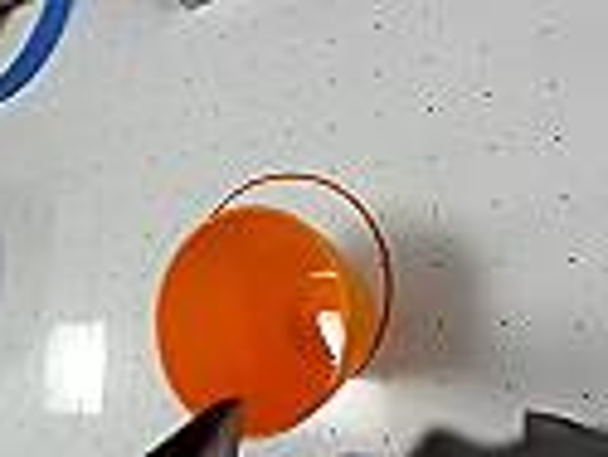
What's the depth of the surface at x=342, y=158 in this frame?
Roughly 228 mm.
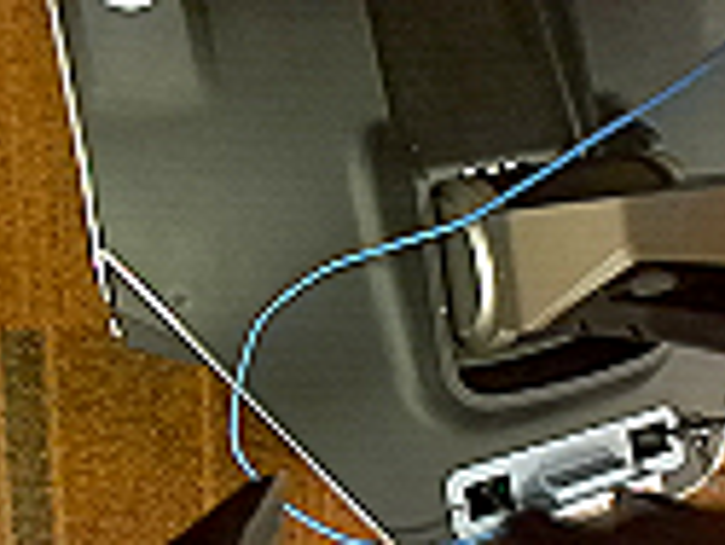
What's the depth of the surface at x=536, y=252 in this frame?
Roughly 293 mm.
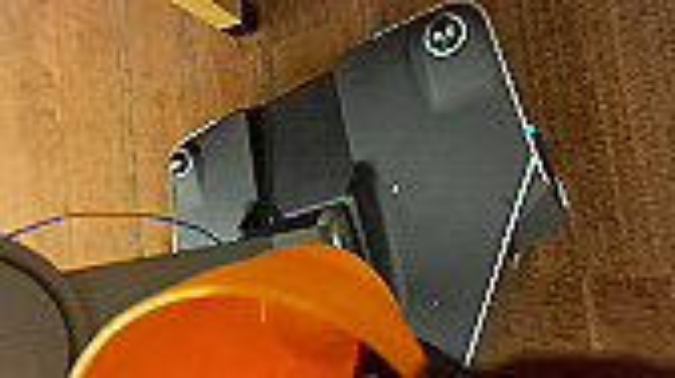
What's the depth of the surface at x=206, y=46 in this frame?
Roughly 1072 mm.
